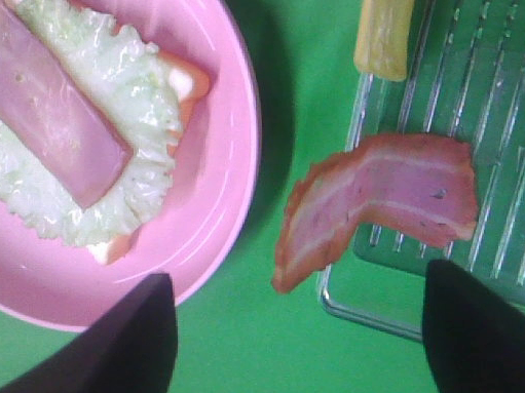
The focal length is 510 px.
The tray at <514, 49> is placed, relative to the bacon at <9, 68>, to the right in this shot.
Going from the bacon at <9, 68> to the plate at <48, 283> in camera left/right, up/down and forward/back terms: 0.1 cm right, 10.9 cm down and 3.6 cm forward.
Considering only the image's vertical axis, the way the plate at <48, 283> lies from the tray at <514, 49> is down.
